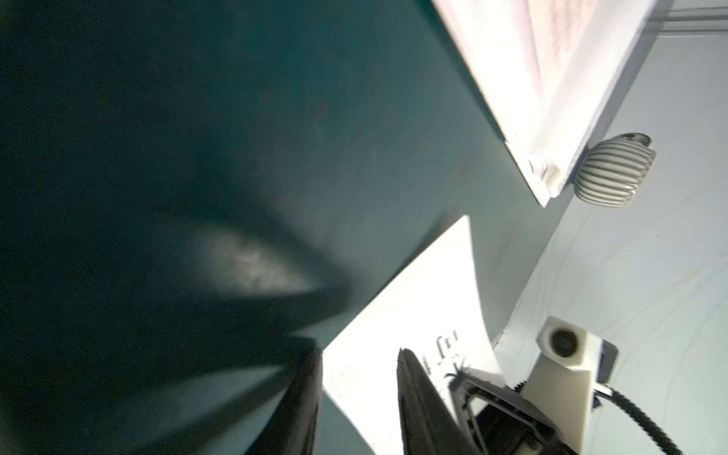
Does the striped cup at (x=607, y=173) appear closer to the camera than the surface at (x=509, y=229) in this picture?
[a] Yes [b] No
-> [b] No
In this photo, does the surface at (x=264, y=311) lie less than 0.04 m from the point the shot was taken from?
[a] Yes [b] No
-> [b] No
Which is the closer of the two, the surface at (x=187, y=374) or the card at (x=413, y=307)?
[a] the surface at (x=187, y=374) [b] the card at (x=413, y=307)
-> [a] the surface at (x=187, y=374)
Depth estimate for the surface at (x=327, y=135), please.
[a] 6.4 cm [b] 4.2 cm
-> [a] 6.4 cm
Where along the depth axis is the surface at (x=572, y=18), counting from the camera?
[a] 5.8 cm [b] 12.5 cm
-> [b] 12.5 cm
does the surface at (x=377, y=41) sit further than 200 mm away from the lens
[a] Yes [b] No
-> [b] No
